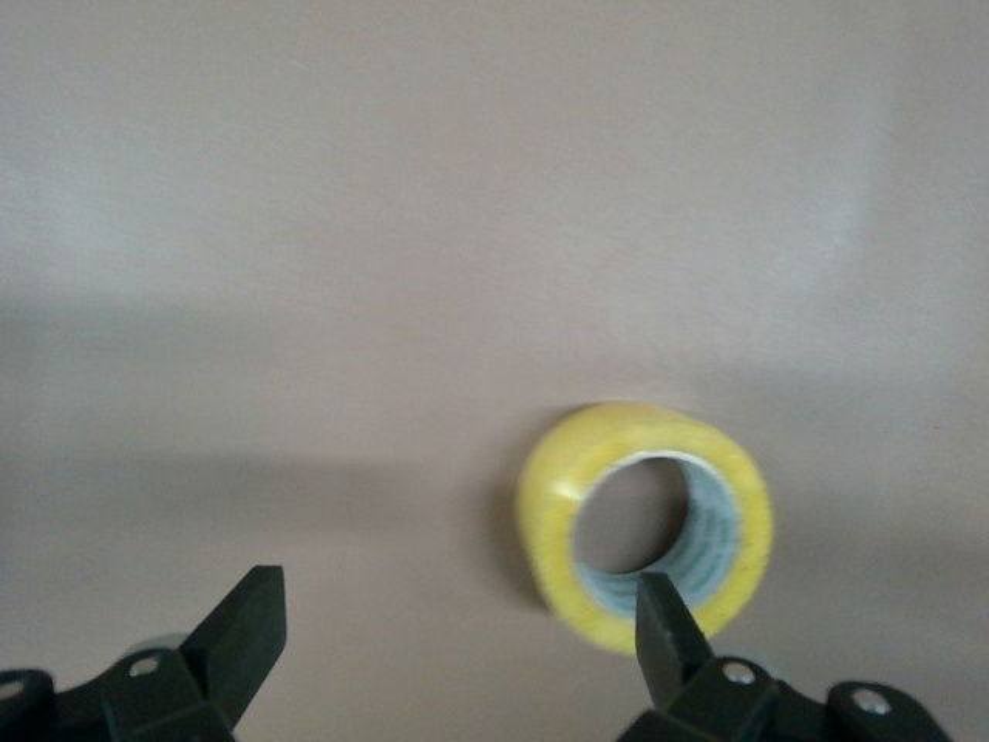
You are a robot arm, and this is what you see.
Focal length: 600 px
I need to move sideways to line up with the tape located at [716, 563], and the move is 0.113 meters right.
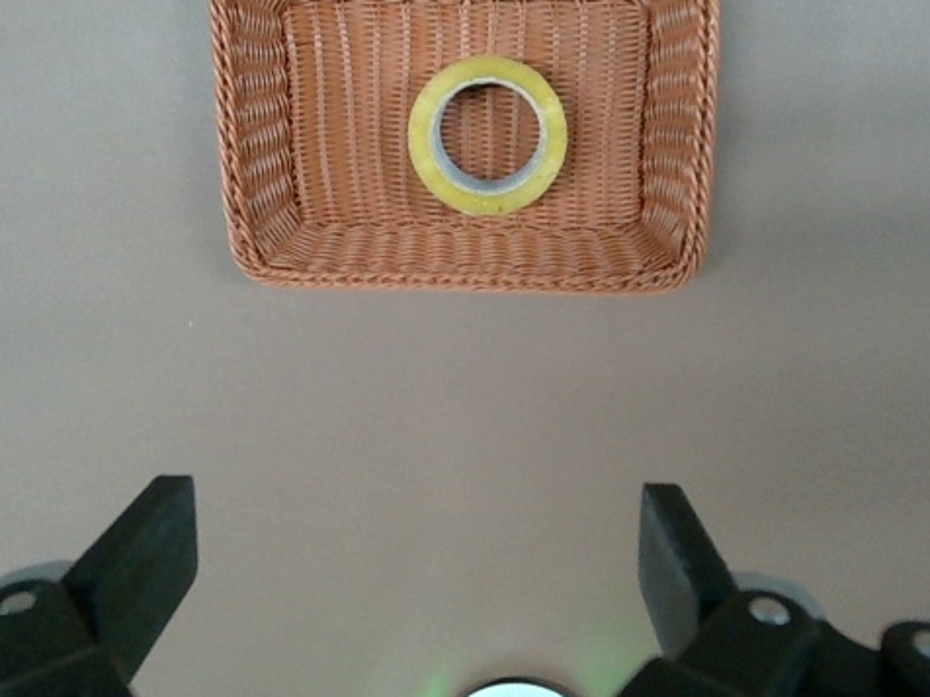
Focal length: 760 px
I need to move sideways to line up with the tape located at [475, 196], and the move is 0.016 meters right.
